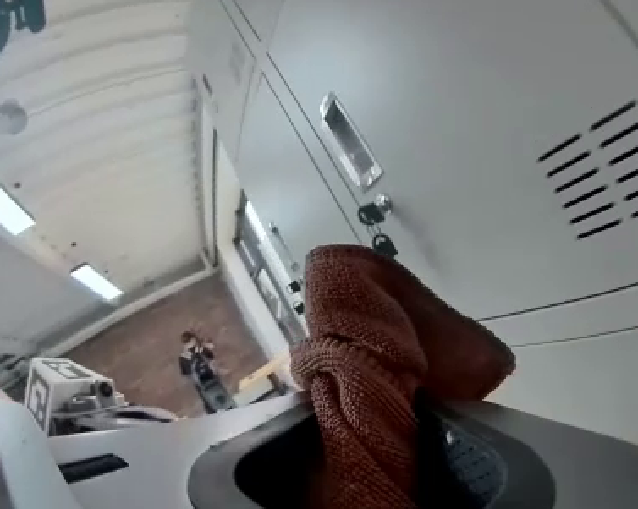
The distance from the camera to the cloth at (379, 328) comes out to 8.6 centimeters.
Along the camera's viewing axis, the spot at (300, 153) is 33.5 centimeters out.
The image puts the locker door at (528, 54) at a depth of 9.3 centimeters.
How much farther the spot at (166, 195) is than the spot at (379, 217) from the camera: 248.4 centimeters.
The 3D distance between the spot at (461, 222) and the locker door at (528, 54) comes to 12.5 centimeters.
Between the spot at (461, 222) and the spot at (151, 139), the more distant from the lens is the spot at (151, 139).
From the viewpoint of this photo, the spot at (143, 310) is 386.4 centimeters away.
